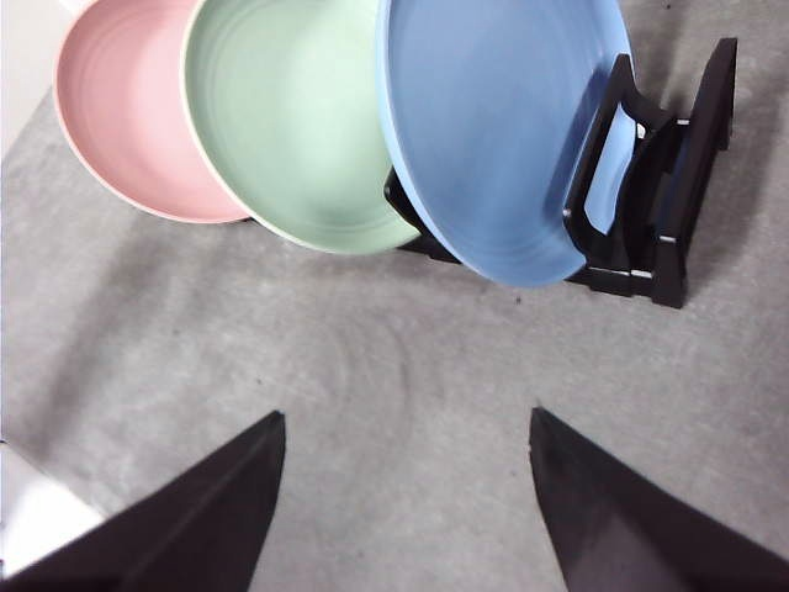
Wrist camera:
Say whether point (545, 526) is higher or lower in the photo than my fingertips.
In the photo, point (545, 526) appears lower than the fingertips.

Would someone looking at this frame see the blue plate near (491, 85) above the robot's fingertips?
Yes.

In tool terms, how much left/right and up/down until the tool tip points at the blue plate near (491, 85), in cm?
4.6 centimetres right and 6.8 centimetres up, roughly.

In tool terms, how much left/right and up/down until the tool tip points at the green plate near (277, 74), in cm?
8.3 centimetres left and 7.4 centimetres up, roughly.

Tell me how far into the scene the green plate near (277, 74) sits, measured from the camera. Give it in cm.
36.7 centimetres or so.

